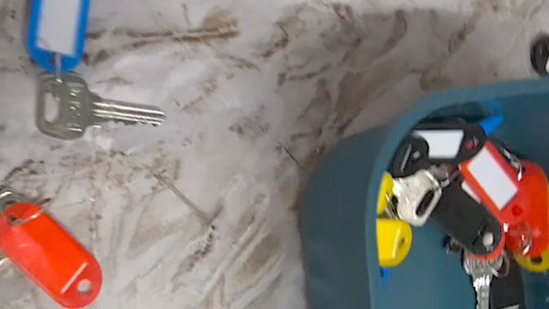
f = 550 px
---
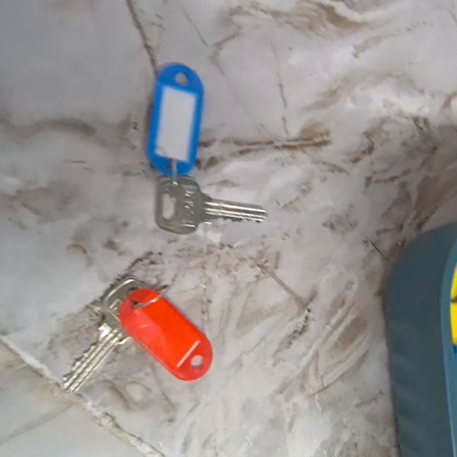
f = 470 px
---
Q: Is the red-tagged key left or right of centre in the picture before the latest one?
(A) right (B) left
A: B
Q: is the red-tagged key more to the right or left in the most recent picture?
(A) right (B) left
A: B
